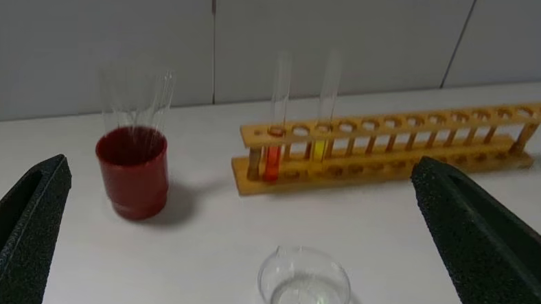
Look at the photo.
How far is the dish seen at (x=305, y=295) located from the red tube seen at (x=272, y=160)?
0.172 m.
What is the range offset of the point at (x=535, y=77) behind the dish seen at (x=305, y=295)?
0.409 m.
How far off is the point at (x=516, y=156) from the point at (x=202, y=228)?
0.445 m.
